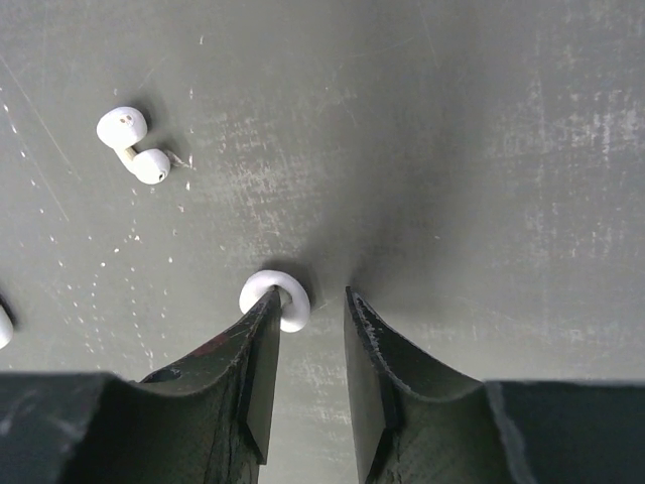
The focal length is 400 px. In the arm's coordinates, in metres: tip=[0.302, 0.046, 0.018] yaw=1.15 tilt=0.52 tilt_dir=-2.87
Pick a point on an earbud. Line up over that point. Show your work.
Earbud: pixel (122, 128)
Where the gripper would land: (318, 290)
Error right in the picture ~ -0.065 m
Error up in the picture ~ 0.060 m
Picture right, in the arm's axes = (cos(yaw), sin(yaw)) = (cos(1.15), sin(1.15)) = (0.408, 0.913)
Picture up, in the arm's axes = (-sin(yaw), cos(yaw)) = (-0.913, 0.408)
Move = error right * picture right + error up * picture up = -0.065 * (0.408, 0.913) + 0.060 * (-0.913, 0.408) = (-0.081, -0.035) m
New position = tip + move = (0.302, 0.046) + (-0.081, -0.035) = (0.221, 0.011) m
Length of the move = sqrt((-0.081)**2 + (-0.035)**2) = 0.088 m
Already lined up (within 0.02 m)? 0.088 >= 0.02, so no
